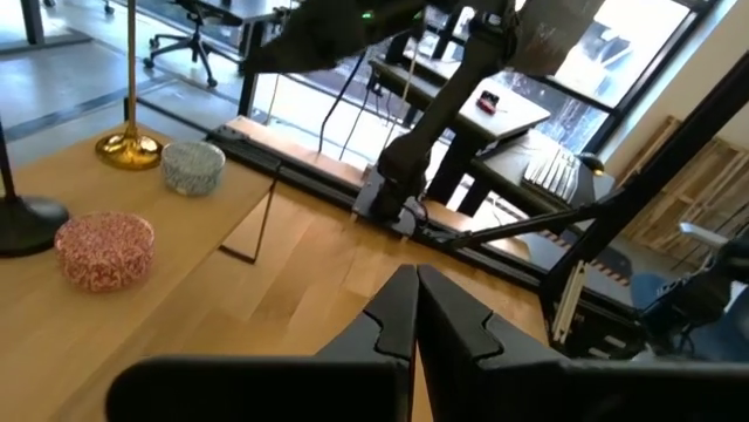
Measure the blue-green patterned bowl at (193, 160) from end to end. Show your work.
Physical span ~ 5.9 cm
Opposite edges: (162, 168), (222, 168)
Apparent span = 222 - 162 = 60 px
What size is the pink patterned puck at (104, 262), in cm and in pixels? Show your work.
Physical span ~ 6.3 cm
Opposite edges: (104, 212), (104, 291)
Apparent span = 291 - 212 = 79 px
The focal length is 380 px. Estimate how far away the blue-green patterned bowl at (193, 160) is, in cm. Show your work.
Depth = focal length * physical span / apparent span = 380 * 5.9 / 60 = 37.4 cm
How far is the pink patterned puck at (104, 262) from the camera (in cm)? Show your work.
Depth = focal length * physical span / apparent span = 380 * 6.3 / 79 = 30.3 cm
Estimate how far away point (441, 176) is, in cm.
104.0
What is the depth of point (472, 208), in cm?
122.4
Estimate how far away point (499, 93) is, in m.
1.35
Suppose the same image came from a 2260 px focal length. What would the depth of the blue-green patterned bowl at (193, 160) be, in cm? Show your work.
Depth = focal length * physical span / apparent span = 2260 * 5.9 / 60 = 222.2 cm
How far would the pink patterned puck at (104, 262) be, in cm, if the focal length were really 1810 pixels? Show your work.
Depth = focal length * physical span / apparent span = 1810 * 6.3 / 79 = 144.3 cm
